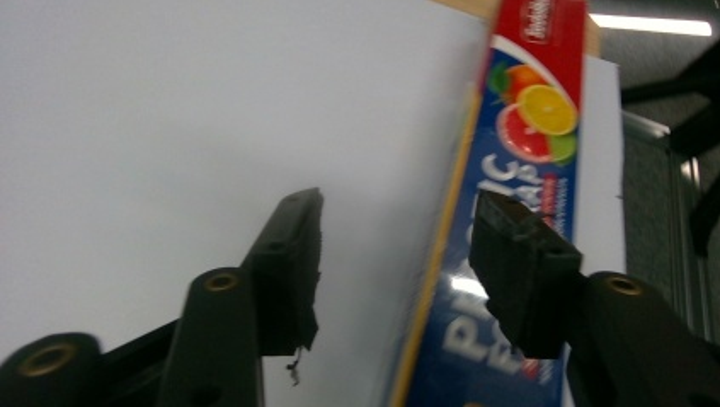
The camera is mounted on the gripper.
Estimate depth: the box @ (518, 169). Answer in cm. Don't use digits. eighteen centimetres
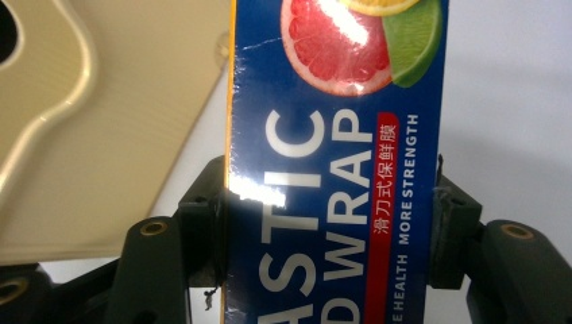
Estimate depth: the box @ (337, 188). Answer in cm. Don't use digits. eight centimetres
